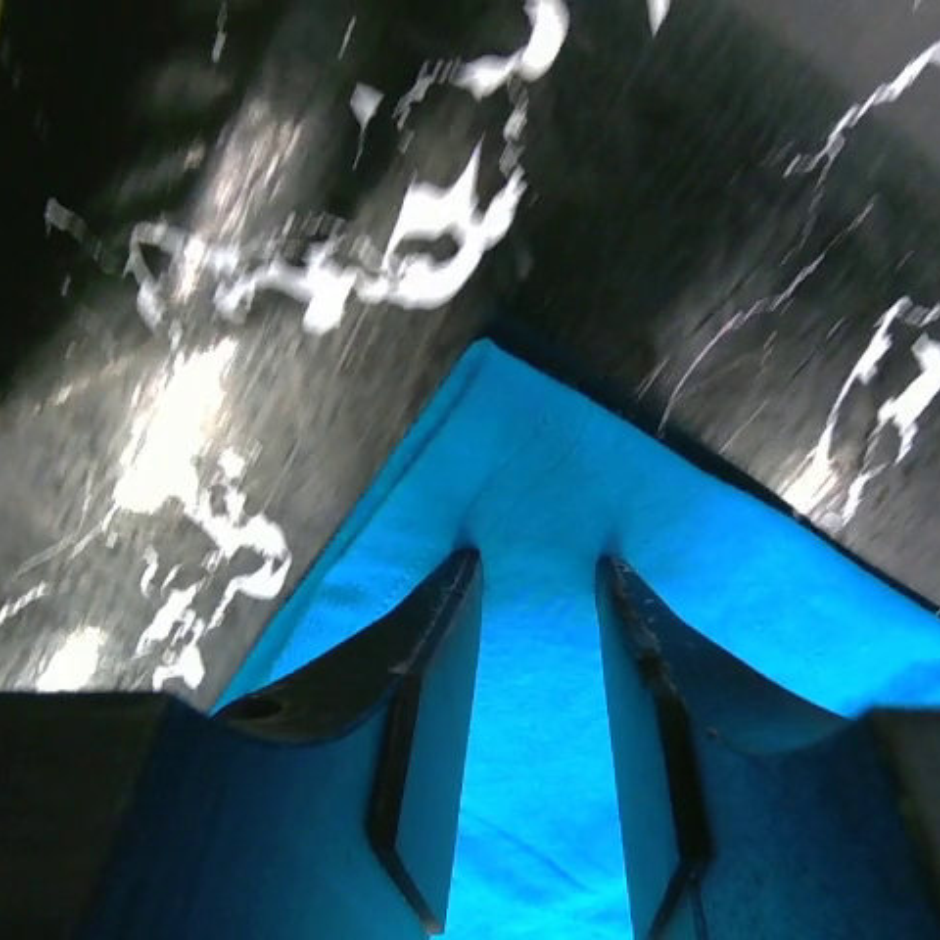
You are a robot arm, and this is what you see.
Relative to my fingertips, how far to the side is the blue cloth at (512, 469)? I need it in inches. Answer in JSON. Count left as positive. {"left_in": 0.2}
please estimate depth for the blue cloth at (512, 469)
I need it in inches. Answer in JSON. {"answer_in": 5.6}
